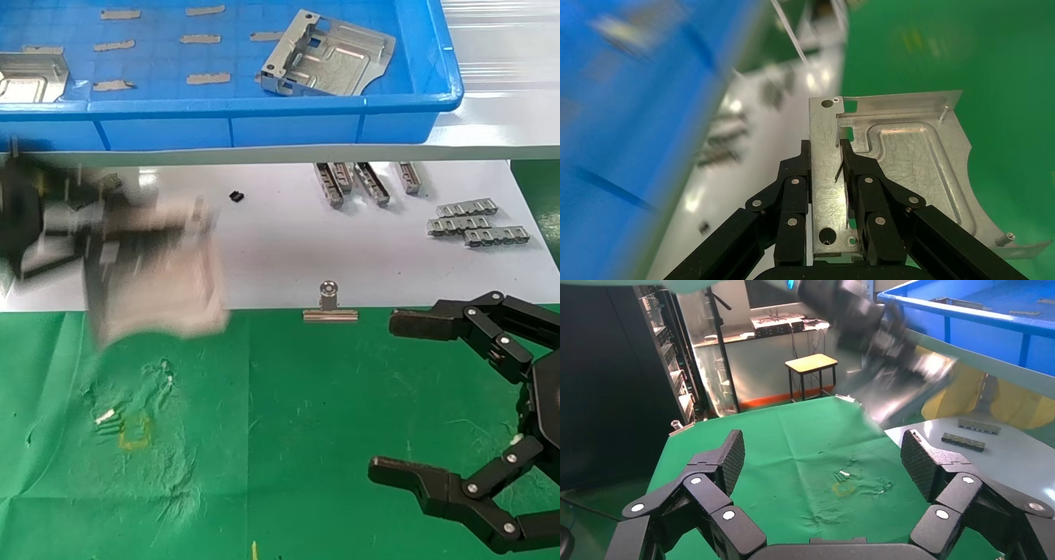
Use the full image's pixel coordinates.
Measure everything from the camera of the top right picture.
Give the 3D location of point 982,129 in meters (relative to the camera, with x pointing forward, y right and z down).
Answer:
(0.402, 0.279, -0.021)

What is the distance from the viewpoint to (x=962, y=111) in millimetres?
437

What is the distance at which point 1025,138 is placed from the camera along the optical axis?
36.9 cm

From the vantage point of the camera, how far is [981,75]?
1.524 feet

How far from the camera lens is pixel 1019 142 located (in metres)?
0.368

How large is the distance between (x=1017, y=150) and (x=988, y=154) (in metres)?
0.037

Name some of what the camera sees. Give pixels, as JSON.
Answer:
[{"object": "tray", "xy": [630, 116]}]

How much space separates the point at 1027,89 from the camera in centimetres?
41.2

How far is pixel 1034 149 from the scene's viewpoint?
0.356 m

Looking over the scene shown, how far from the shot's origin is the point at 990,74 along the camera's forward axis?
0.458m

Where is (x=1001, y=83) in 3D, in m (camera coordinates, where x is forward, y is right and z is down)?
(0.437, 0.336, -0.104)

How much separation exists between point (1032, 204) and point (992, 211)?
4.6 centimetres

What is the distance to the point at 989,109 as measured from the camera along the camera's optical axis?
0.418 metres

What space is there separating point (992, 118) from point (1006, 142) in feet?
0.166
